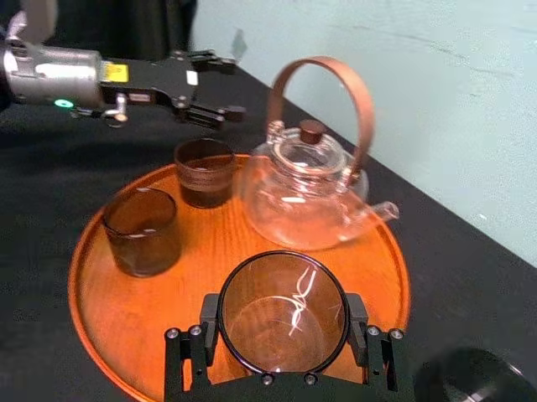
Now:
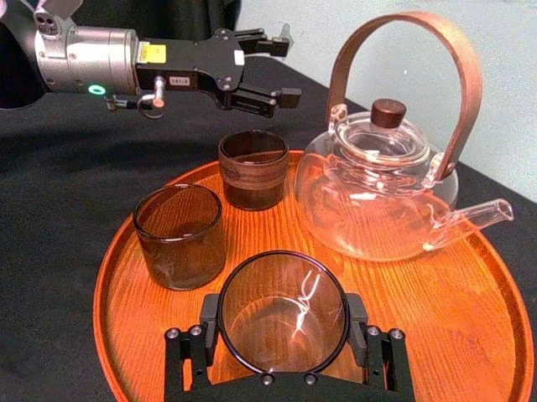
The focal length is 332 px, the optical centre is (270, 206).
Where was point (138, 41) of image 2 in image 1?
[101, 61]
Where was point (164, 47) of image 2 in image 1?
[125, 67]
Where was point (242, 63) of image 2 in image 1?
[194, 83]
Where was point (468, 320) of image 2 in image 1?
[370, 293]
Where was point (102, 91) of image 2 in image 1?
[68, 105]
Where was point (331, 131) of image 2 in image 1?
[269, 142]
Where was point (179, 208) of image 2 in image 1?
[141, 208]
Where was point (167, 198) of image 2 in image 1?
[130, 200]
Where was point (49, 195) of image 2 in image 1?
[15, 195]
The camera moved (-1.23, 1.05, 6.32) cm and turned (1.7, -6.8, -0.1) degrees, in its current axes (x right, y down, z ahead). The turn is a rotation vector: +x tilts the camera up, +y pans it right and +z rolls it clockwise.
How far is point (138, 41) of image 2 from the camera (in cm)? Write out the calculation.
Same point in image 1: (101, 61)
Lens distortion: small
With the camera's turn undone = (101, 61) rotated by (-1.7, 6.8, 0.1) degrees = (150, 79)
Parallax in y = 79 − 41 = 38 px
Pixels from centre = 79 − 206 = -127 px
Depth = (focal length × move down − pixels from centre × move ahead) / parallax = (332 × 1.05 − (-127) × 6.32) / 38 = (348.6 − (-802.64)) / 38 = 1151.24 / 38 = 30.3 cm
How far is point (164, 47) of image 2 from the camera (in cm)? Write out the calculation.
Same point in image 1: (125, 67)
Lens distortion: small
With the camera's turn undone = (125, 67) rotated by (-1.7, 6.8, 0.1) degrees = (171, 84)
Parallax in y = 84 − 47 = 37 px
Pixels from centre = 84 − 206 = -122 px
Depth = (focal length × move down − pixels from centre × move ahead) / parallax = (332 × 1.05 − (-122) × 6.32) / 37 = (348.6 − (-771.04)) / 37 = 1119.64 / 37 = 30.3 cm
